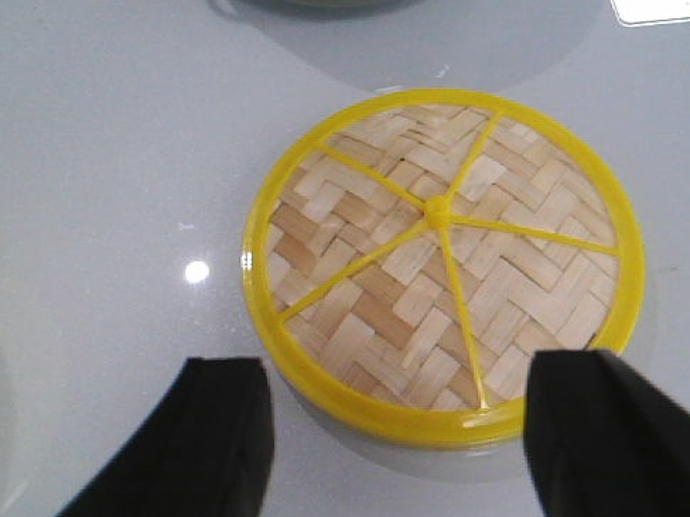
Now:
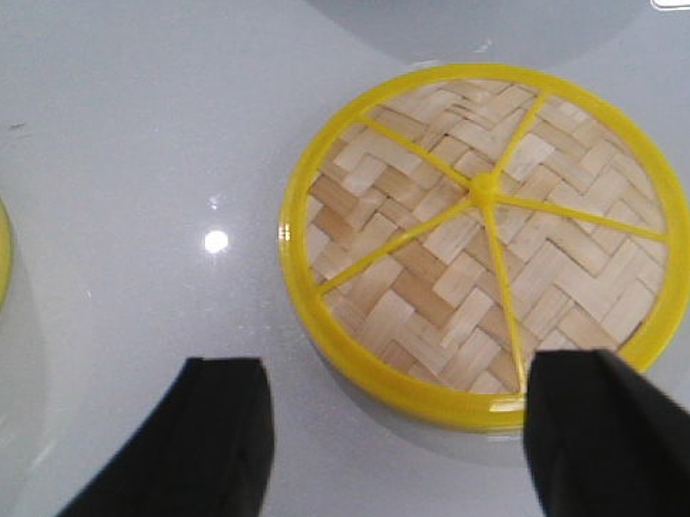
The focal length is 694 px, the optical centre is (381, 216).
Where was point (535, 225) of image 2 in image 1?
[489, 243]
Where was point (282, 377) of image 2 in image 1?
hidden
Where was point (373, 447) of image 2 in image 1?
[340, 469]
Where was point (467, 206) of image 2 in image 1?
[423, 228]
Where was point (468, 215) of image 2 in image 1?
[425, 237]
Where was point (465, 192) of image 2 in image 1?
[421, 215]
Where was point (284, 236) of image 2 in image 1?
[247, 265]
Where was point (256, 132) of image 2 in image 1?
[219, 163]
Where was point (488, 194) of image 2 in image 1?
[443, 215]
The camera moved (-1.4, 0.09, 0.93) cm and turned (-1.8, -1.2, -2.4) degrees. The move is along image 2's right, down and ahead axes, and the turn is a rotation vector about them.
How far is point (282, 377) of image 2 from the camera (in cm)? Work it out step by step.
In image 1: hidden, so can't triangulate
Depth by eye ≈ 36.0 cm
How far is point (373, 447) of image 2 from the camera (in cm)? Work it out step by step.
In image 1: (340, 469)
Lens distortion: small
Without the rotation = (340, 469) rotated by (1.8, 1.2, 2.4) degrees = (345, 443)
Shift in x = 345 - 373 = -28 px
Pixels from centre = 345 - 381 = -36 px
Depth = (focal length * move right - pixels from centre * move ahead) / shift = (694 * (-1.4) - (-36) * 0.93) / (-28) = (-971.6 - (-33.48)) / (-28) = -938.12 / (-28) = 33.5 cm
